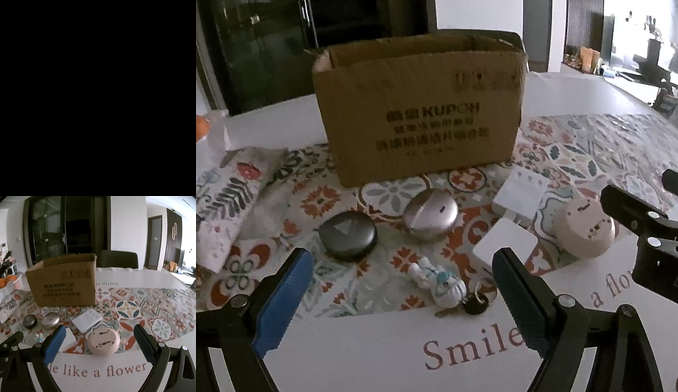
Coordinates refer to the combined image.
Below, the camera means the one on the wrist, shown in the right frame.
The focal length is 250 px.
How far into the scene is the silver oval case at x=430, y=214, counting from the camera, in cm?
23.3 cm from the camera.
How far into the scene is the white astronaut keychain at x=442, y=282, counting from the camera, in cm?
18.5 cm from the camera.
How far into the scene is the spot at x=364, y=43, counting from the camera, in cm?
29.4 cm from the camera.
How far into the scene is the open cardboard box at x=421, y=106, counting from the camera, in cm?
24.2 cm from the camera.
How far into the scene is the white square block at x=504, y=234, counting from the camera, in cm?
22.1 cm from the camera.
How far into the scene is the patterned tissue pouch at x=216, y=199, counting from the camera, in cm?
20.2 cm from the camera.
